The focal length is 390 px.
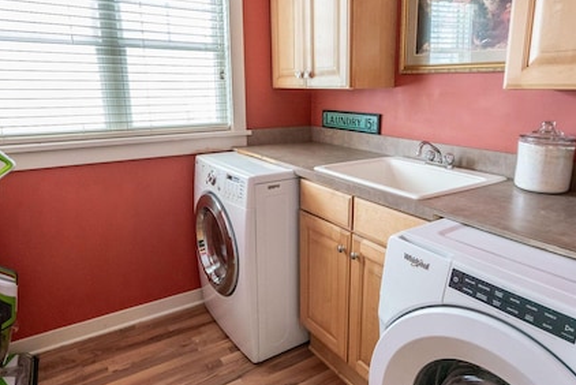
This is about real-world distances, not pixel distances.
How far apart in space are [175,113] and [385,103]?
3.92 ft

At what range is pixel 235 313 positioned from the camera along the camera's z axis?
2.03m

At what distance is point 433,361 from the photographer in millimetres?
1007

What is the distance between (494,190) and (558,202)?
21cm

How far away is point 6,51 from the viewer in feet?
5.87

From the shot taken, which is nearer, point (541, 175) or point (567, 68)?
point (567, 68)

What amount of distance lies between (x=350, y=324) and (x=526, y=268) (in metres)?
0.94

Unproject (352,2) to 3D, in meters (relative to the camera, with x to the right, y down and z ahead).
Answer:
(0.31, -0.90, 1.78)

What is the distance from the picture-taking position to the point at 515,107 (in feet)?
5.07

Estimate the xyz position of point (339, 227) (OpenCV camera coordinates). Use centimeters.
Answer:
(22, 14, 164)

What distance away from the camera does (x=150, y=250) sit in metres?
2.32

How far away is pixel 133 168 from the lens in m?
2.17

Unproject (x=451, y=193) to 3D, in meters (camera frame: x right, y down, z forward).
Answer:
(0.58, 0.00, 1.37)

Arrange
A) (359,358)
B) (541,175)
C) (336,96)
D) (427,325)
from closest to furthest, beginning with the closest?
(427,325), (541,175), (359,358), (336,96)

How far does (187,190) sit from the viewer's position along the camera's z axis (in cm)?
236

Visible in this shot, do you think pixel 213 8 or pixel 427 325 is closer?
pixel 427 325

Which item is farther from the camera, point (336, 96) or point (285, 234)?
point (336, 96)

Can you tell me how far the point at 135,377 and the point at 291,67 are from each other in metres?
1.80

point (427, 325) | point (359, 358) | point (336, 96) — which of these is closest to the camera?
point (427, 325)

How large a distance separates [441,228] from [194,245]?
1.69 m

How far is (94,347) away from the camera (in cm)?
216

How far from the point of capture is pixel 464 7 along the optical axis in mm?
1627

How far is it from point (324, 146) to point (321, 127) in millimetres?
221
